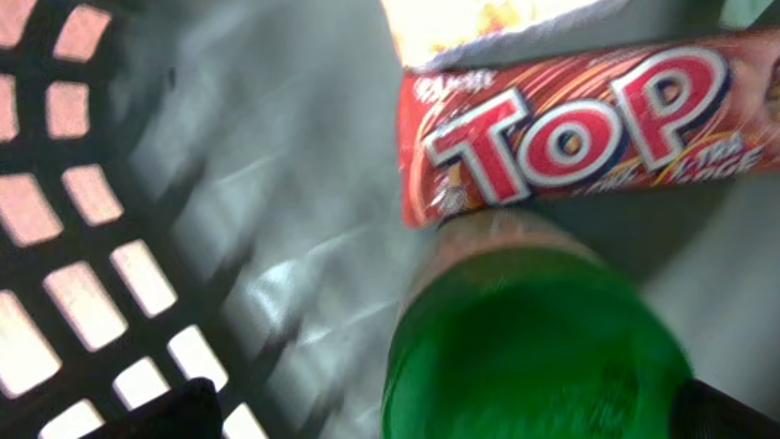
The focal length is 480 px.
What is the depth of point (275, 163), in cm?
17.4
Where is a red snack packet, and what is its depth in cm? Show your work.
Position in the image: (634, 117)
Edges: (646, 48), (663, 183)
Span in pixels = sqrt((663 - 646)^2 + (183 - 48)^2) = 136 px
Real span: about 4.2 cm
Distance = focal length * real span / span in pixels = 480 * 4.2 / 136 = 14.8 cm
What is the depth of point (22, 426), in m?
0.123
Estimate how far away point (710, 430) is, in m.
0.082
